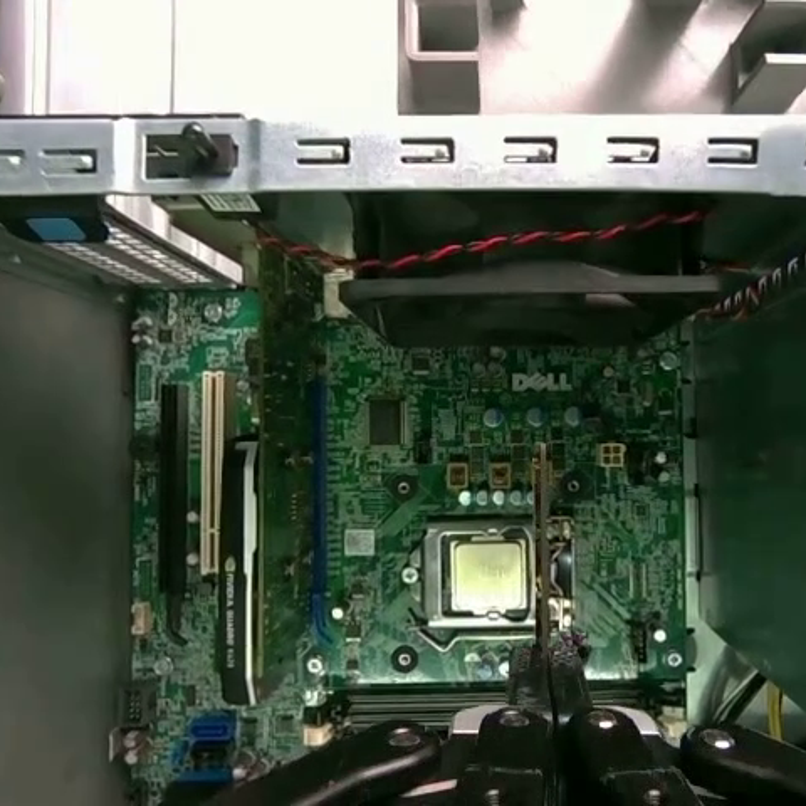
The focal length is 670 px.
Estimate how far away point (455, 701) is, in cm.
29.2
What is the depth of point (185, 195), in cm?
14.2
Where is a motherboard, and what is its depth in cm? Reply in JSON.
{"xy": [334, 482], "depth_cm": 29.6}
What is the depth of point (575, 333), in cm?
23.2
